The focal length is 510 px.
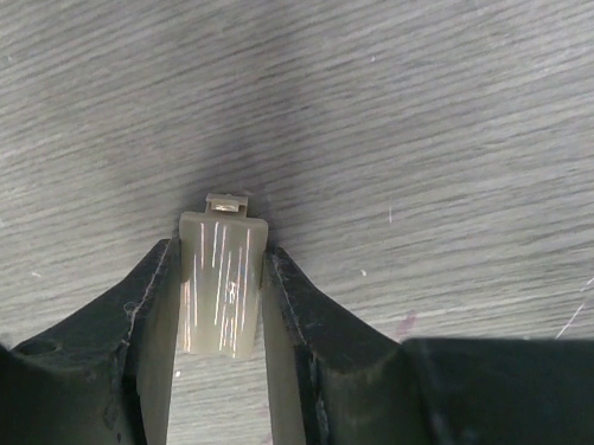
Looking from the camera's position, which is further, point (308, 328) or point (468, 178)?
point (468, 178)

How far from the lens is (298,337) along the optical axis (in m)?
0.081

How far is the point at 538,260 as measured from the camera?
0.149 meters

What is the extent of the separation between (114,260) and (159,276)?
54 mm

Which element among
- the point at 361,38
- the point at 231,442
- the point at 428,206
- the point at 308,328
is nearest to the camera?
the point at 308,328

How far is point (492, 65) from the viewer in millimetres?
123

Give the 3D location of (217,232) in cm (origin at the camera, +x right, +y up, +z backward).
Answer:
(-2.2, -0.3, -14.0)

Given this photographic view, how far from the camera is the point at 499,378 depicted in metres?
0.036

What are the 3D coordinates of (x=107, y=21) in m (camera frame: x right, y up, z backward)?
(-0.047, 0.050, -0.121)

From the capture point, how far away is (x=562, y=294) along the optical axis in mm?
153

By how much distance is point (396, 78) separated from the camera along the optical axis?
126 mm

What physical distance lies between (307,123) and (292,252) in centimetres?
4.0

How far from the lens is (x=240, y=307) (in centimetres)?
15.3

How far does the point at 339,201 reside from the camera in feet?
0.468

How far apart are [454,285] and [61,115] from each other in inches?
4.77

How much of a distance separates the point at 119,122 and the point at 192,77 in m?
0.025

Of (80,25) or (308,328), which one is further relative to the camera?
(80,25)

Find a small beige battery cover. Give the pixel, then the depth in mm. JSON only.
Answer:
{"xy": [224, 287], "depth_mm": 150}
